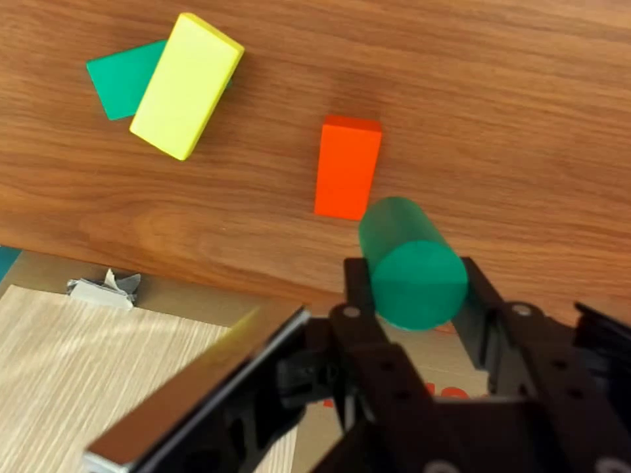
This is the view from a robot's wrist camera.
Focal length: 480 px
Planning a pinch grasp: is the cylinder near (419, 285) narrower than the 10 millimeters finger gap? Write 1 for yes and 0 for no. 0
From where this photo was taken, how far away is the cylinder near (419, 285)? Looks like 0.147 meters.
